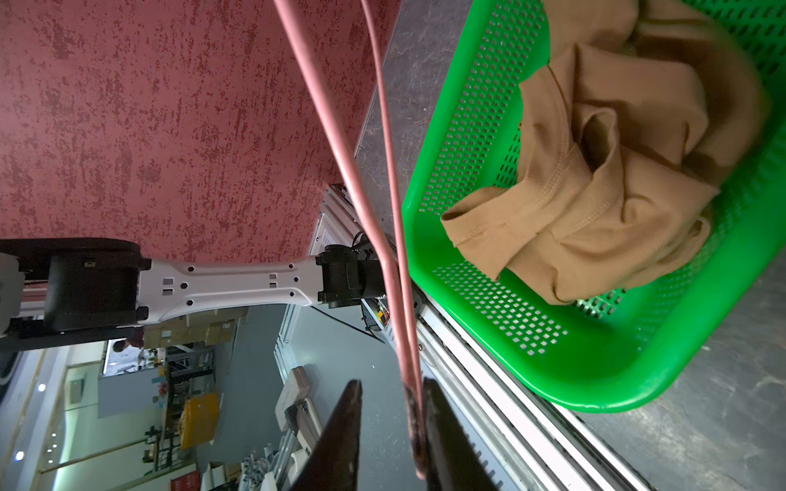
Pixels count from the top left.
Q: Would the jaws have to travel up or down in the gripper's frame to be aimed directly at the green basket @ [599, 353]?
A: Down
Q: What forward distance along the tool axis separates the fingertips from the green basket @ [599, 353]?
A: 10.6 centimetres
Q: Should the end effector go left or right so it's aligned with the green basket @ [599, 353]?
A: Right
